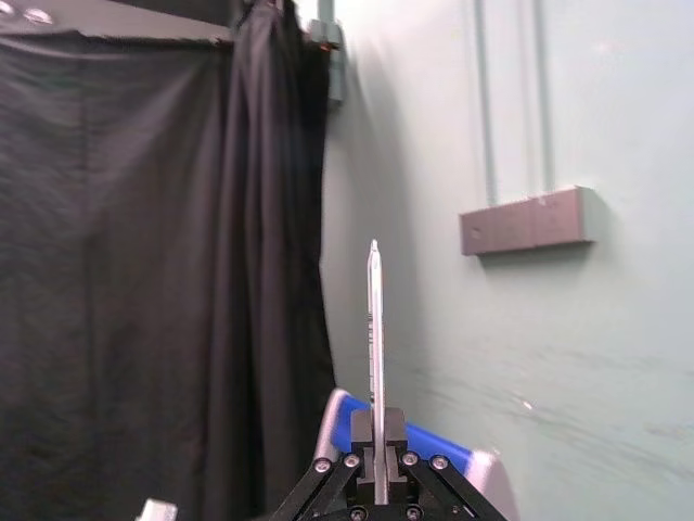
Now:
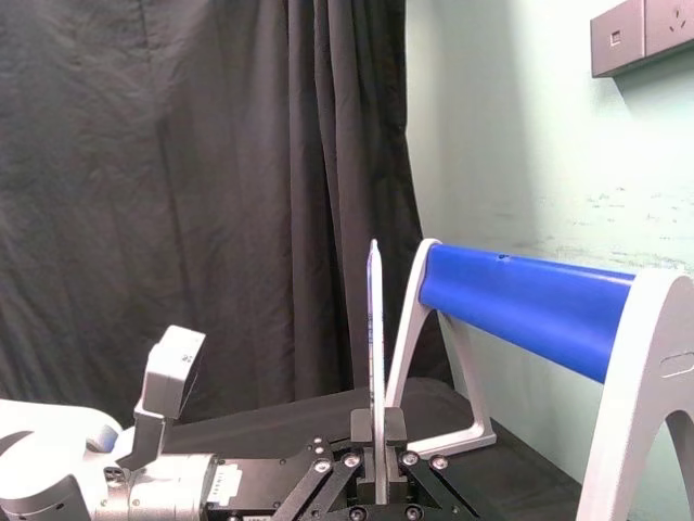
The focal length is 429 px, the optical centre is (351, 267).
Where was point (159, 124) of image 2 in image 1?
[87, 240]
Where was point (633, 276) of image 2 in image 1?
[473, 454]
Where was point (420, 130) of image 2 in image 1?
[332, 259]
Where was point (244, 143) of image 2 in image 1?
[171, 264]
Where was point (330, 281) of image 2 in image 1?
[246, 400]
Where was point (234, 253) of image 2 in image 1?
[150, 368]
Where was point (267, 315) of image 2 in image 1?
[178, 432]
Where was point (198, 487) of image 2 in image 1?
out of view
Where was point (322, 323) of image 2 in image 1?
[236, 442]
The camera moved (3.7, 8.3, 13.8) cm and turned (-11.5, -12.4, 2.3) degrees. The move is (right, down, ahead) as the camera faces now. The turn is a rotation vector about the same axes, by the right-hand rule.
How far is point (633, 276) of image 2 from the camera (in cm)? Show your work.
Match in image 1: (473, 454)
Lens distortion: small
Corrected for the turn = (473, 454) rotated by (11.5, 12.4, -2.3) degrees = (576, 363)
Parallax in y = 363 - 276 = 87 px
Pixels from centre = 363 - 267 = 96 px
Depth = (focal length · move down - pixels from centre · move ahead) / parallax = (429 · 8.3 - 96 · 13.8) / 87 = (3560.7 - 1324.8) / 87 = 2235.9 / 87 = 25.7 cm
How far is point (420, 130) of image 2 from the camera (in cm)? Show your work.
Match in image 1: (332, 259)
Lens distortion: small
Corrected for the turn = (332, 259) rotated by (11.5, 12.4, -2.3) degrees = (424, 169)
Parallax in y = 169 - 130 = 39 px
Pixels from centre = 169 - 267 = -98 px
Depth = (focal length · move down - pixels from centre · move ahead) / parallax = (429 · 8.3 - (-98) · 13.8) / 39 = (3560.7 - (-1352.4)) / 39 = 4913.1 / 39 = 126.0 cm
